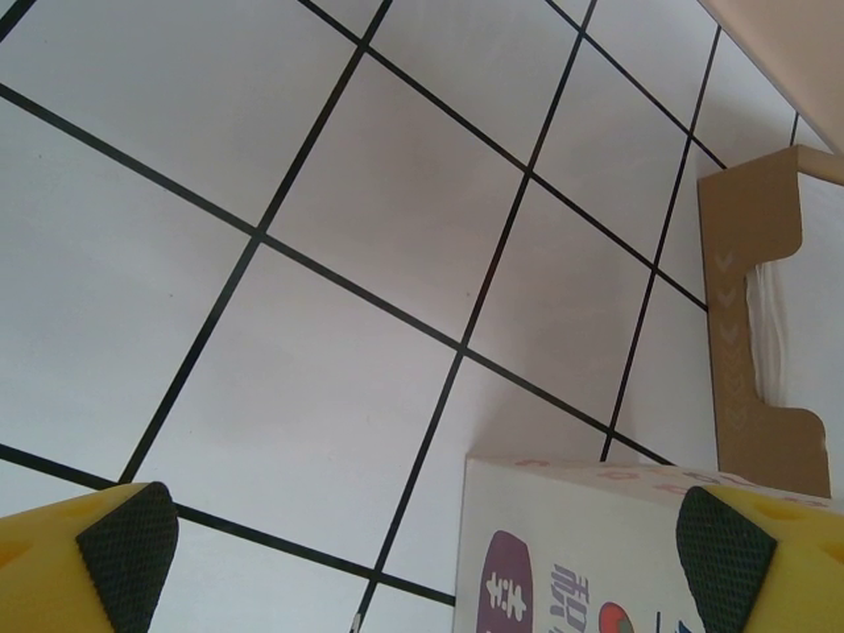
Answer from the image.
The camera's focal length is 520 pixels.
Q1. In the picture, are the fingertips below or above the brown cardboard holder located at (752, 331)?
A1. In the picture, the fingertips are below the brown cardboard holder located at (752, 331).

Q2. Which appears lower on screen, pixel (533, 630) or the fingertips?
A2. Pixel (533, 630) is lower in the shot.

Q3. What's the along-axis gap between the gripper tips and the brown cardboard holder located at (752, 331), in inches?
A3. Roughly 7.6 in ahead of the tips.

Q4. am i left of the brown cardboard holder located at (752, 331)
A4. yes

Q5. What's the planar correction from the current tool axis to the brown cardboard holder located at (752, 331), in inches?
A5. You'd move 7.3 in right and 2.5 in down.

